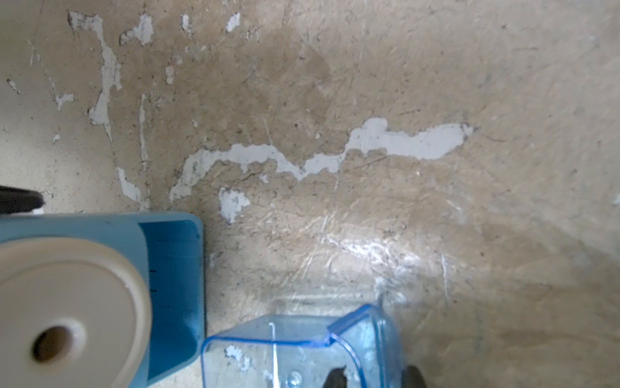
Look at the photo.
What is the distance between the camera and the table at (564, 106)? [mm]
81 mm
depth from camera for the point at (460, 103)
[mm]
96 mm
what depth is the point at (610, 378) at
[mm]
74 mm
